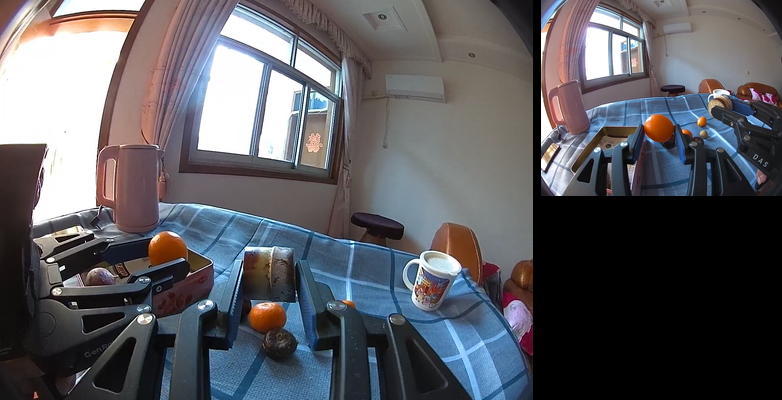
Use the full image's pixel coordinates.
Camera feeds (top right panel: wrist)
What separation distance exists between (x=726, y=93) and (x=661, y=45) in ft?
8.320

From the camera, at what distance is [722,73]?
199.5 cm

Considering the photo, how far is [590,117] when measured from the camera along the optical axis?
1.297 ft

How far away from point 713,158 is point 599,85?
1374 mm

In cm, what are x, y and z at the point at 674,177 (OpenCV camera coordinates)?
(3.2, 15.3, 14.2)

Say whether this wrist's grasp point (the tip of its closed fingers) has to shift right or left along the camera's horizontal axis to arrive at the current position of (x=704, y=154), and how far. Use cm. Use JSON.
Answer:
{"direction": "right", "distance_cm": 3.7}

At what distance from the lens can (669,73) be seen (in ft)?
8.267

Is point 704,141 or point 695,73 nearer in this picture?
point 704,141

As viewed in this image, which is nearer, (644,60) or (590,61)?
(590,61)

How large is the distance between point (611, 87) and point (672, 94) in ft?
4.601

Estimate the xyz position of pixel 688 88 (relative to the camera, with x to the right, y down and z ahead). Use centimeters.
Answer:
(83.8, -41.3, 247.2)

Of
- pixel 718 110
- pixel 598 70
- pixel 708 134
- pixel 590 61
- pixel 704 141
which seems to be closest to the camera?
pixel 718 110

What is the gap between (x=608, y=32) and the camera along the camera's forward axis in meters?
1.078

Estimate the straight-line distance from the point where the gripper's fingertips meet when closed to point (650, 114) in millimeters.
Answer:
286

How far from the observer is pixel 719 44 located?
1739mm

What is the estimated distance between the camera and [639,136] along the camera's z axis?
0.092 metres

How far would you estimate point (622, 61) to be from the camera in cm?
159.8

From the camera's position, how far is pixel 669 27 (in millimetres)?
1936

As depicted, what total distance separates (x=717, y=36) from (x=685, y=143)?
295.9 centimetres

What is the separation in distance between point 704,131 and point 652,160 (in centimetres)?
17.3

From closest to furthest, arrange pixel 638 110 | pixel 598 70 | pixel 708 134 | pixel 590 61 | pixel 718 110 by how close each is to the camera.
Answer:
pixel 718 110
pixel 708 134
pixel 638 110
pixel 590 61
pixel 598 70

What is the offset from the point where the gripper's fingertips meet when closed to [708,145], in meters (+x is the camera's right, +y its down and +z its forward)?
(0.140, 0.086, 0.082)

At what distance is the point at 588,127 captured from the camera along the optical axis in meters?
0.326

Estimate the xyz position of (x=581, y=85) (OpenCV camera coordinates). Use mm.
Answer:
(-936, -219, 808)

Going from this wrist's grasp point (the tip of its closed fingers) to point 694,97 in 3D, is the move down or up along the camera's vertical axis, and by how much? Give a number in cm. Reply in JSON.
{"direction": "up", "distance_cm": 6.4}

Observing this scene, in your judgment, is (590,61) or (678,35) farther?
(678,35)

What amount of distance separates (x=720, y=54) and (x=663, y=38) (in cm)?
169.7
